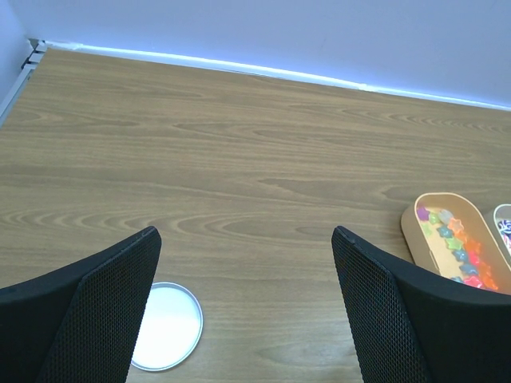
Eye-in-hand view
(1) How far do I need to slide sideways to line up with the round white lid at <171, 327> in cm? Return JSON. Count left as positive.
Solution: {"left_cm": 8.4}
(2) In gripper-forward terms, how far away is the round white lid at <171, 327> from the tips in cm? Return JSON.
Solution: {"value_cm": 2.1}
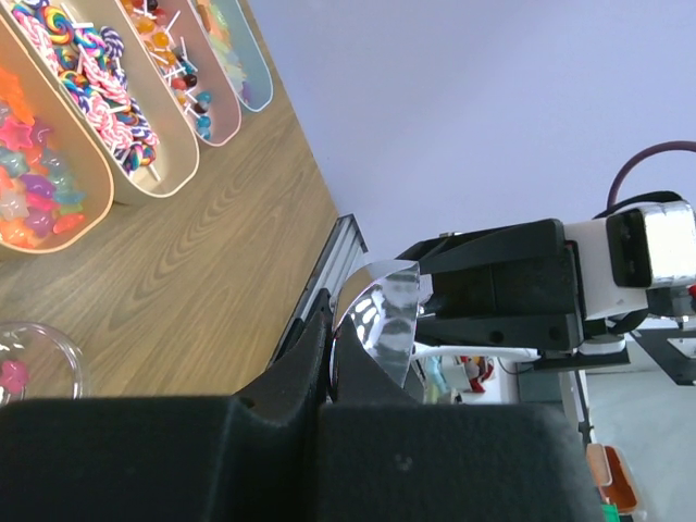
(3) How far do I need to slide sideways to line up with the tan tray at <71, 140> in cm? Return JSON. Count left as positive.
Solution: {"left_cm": 19.6}
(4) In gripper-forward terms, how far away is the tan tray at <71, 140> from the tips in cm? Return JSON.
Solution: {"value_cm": 18.4}
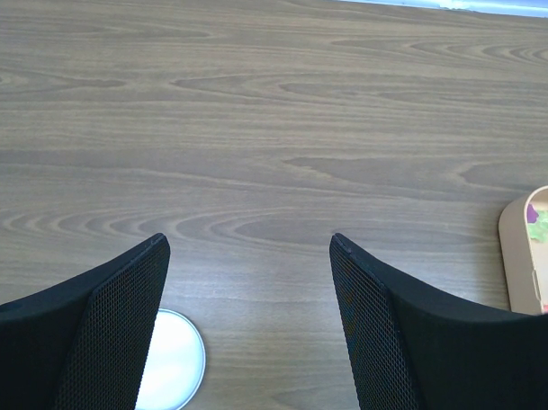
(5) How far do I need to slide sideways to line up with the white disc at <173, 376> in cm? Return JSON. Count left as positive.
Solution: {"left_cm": 6.9}
